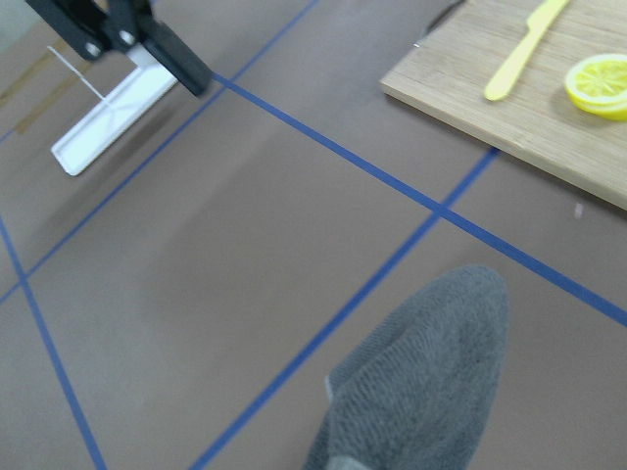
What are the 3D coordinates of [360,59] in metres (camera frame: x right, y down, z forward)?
(0.056, -0.214, 0.555)

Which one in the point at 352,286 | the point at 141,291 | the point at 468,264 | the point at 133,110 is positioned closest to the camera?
the point at 468,264

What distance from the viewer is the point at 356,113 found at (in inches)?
20.29

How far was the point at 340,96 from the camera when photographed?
53.8cm

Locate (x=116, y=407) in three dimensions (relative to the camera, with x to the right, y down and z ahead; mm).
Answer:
(-196, 172, 447)

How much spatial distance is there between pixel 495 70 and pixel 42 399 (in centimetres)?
58.6

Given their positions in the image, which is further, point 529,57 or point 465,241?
point 529,57

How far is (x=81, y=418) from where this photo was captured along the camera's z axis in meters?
0.457

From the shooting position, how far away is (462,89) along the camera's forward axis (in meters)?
0.453

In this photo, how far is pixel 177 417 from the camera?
41.6 centimetres

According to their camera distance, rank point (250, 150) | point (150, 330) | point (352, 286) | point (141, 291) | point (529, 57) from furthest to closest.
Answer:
point (250, 150)
point (141, 291)
point (150, 330)
point (529, 57)
point (352, 286)

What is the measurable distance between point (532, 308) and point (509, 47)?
27.0 cm

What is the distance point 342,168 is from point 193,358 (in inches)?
9.64

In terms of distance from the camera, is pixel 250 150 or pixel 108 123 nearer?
pixel 250 150

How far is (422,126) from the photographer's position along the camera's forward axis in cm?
46.8

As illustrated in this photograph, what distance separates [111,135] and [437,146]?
0.493 m

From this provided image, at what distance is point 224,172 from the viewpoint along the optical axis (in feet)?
1.811

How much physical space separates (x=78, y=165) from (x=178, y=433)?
17.87 inches

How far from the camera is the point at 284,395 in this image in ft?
1.269

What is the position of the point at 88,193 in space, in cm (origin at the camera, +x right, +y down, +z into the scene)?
(-31.9, -5.7, 64.0)

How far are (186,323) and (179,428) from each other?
10.0 centimetres

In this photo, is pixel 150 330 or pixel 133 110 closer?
pixel 150 330

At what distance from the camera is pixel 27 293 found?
586 mm
